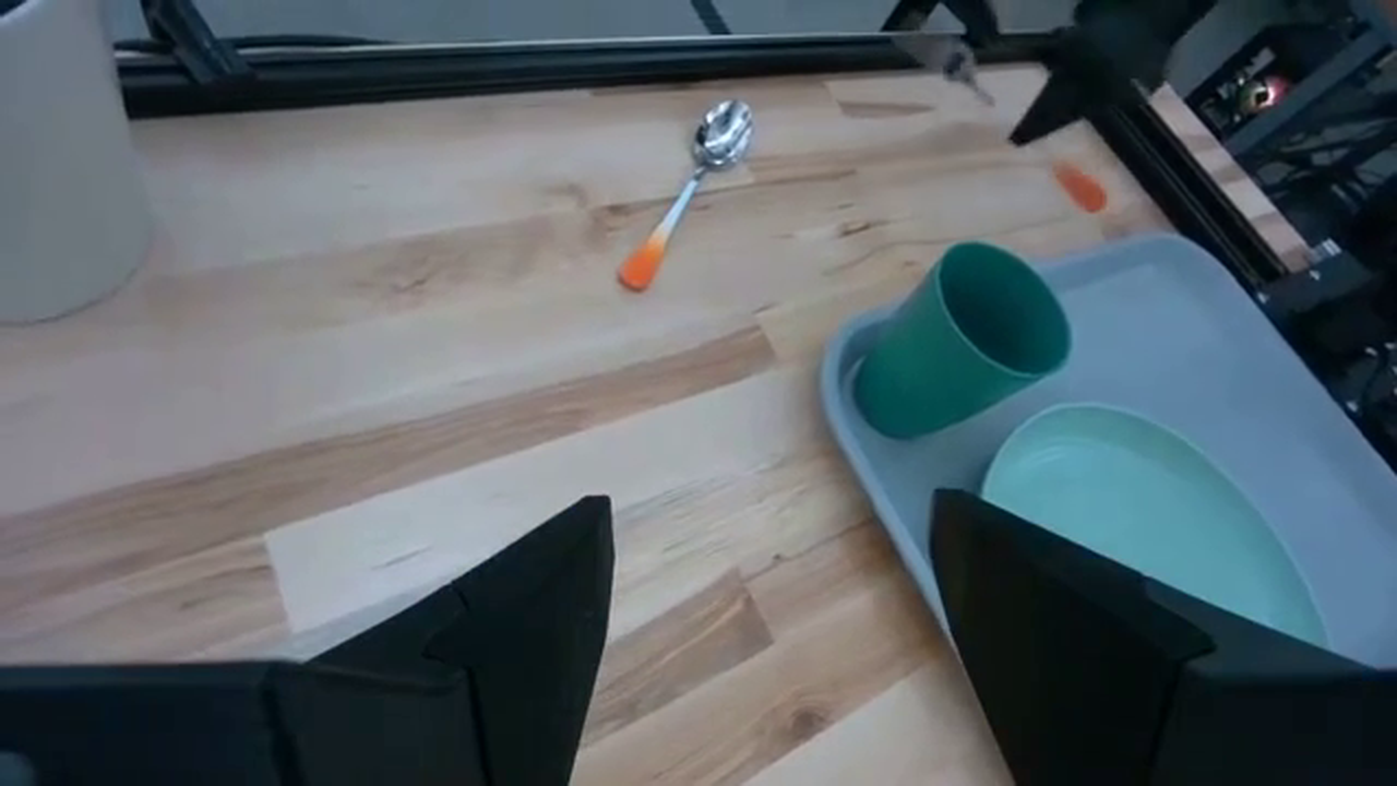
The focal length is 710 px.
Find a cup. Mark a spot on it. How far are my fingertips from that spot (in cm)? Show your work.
Where the fingertips would meet: pixel (770, 524), depth ≈ 11.0 cm
Cup: pixel (939, 339), depth ≈ 33.0 cm
Ahead = object depth - fingertip depth = 33.0 - 11.0 = 22.0 cm
Right of the fingertips ≈ 10.0 cm
Down from the fingertips ≈ -4.7 cm
Total distance = √(ahead² + right² + down²) = √(22.0² + 10.0² + (-4.7)²) = 24.6 cm
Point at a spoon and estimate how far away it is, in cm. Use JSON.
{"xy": [725, 129], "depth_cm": 46.7}
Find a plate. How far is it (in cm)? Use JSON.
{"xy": [1099, 472], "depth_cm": 44.1}
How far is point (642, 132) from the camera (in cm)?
46.3
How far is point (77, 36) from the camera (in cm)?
22.4
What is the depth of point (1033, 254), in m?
0.55
